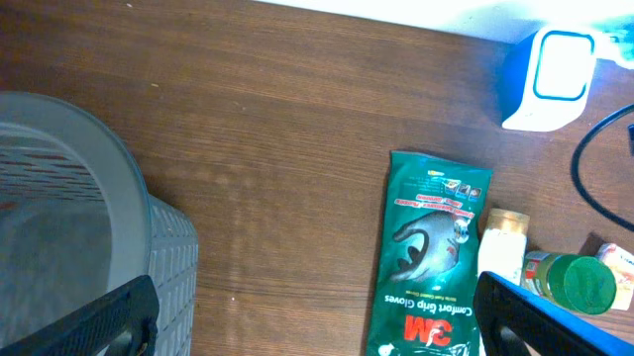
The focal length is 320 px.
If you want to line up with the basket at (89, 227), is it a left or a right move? Left.
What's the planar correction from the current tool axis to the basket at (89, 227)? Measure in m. 0.285 m to the left, then 0.158 m down.
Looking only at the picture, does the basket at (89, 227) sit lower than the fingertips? No.
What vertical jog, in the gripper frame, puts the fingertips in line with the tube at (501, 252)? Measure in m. 0.195 m down.
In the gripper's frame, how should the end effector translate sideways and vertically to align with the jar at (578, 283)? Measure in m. 0.300 m to the right, then 0.197 m down.
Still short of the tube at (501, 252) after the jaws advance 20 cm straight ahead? Yes.
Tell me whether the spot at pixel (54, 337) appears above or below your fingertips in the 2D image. Below.
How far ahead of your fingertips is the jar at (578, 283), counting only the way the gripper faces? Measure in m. ~0.206 m.
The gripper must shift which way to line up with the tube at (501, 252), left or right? Right.
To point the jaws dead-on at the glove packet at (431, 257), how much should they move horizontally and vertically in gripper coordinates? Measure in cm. 14.8 cm to the right, then 20.4 cm down.
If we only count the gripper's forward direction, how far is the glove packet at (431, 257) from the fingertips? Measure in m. ~0.260 m.
